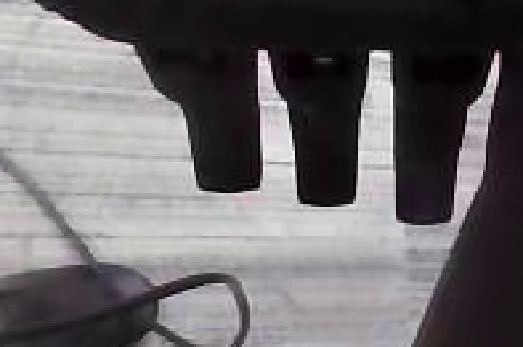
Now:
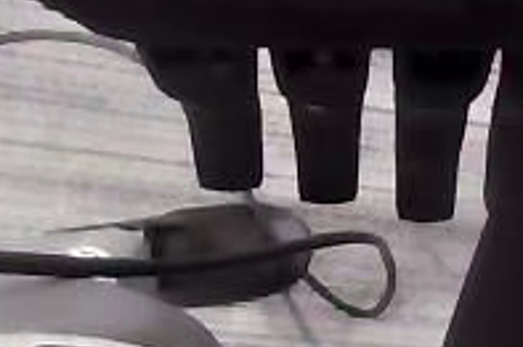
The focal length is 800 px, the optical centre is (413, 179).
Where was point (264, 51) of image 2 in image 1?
on the gripper
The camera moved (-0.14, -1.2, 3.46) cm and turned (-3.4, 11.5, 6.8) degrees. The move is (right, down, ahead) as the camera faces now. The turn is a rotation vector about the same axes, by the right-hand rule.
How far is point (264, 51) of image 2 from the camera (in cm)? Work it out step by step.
In image 1: it moves with the camera, so can't triangulate
Depth by eye: about 6.4 cm
